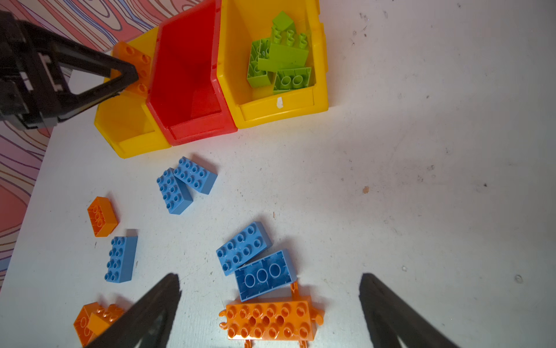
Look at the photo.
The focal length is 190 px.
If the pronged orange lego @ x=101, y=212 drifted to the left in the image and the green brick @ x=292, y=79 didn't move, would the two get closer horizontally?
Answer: no
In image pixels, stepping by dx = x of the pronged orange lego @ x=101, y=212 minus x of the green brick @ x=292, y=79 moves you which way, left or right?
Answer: left
